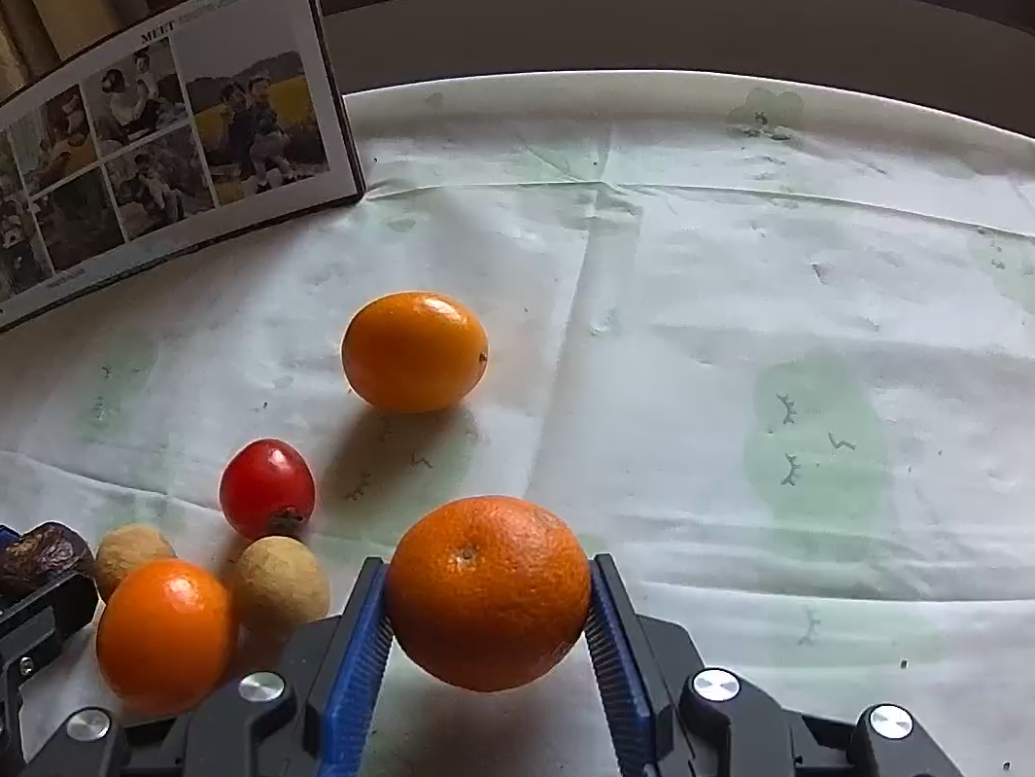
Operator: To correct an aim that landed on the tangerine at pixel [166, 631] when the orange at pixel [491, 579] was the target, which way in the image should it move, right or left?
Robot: Right.
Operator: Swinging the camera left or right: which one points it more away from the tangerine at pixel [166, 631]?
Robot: Right.
